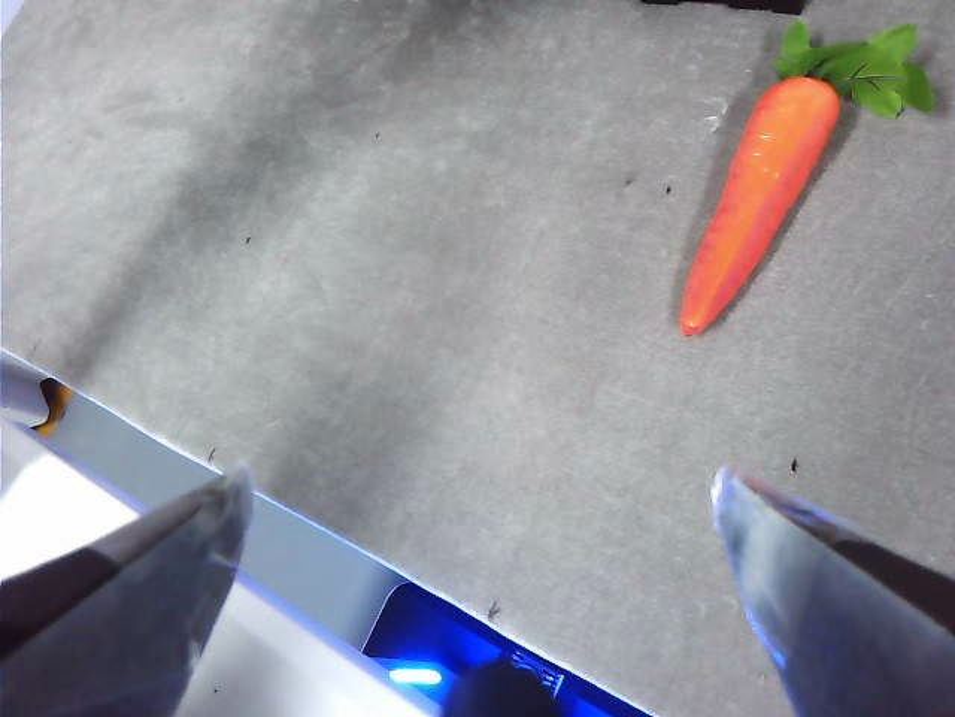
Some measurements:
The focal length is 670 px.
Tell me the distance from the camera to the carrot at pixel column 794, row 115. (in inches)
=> 12.8
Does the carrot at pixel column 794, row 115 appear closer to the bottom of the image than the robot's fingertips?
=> No
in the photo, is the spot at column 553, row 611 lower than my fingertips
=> Yes
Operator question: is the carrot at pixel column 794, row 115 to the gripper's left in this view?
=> No
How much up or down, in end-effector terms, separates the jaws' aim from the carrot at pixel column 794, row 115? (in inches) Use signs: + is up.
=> +2.5
